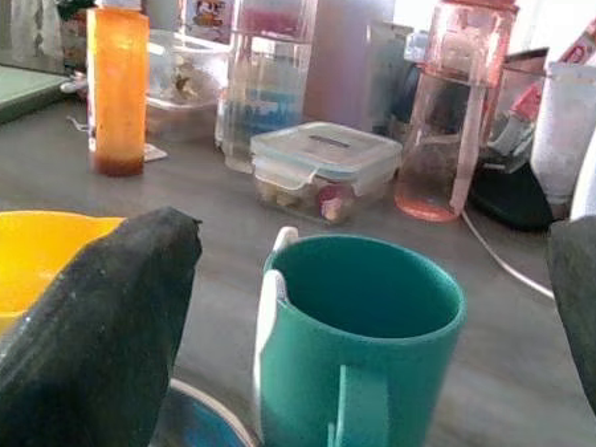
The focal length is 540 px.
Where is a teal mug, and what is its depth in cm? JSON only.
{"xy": [327, 405], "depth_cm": 19.0}
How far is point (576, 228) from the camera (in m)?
0.090
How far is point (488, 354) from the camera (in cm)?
34.2
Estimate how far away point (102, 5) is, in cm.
47.3
